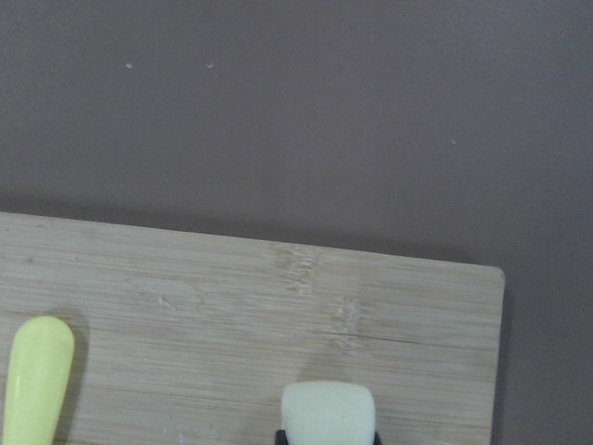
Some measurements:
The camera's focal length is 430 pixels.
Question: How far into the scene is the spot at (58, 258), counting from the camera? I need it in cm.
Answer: 17.4cm

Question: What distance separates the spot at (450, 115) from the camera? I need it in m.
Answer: 0.198m

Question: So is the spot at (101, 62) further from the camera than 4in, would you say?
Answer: yep

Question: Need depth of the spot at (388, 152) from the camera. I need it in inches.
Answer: 7.7in

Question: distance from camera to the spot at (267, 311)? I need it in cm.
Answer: 17.6cm

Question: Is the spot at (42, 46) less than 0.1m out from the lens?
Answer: nope

